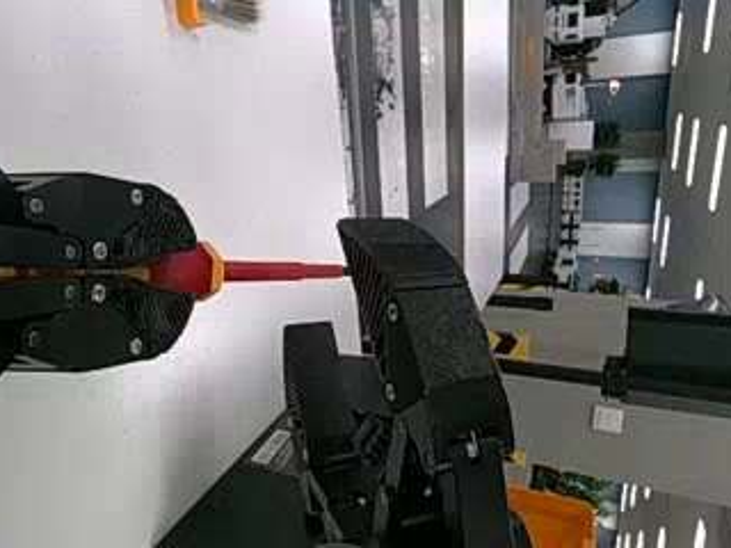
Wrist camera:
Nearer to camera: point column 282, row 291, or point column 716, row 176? Point column 282, row 291.
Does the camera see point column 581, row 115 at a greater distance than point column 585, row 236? no
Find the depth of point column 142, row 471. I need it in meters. 0.37 m or so.
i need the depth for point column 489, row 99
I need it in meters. Maybe 1.44 m.
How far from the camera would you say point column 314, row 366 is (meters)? It's about 0.25 m away.
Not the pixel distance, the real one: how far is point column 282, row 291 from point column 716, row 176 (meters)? Somewhere around 8.33 m.
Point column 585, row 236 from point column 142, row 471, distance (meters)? 13.59 m or so.
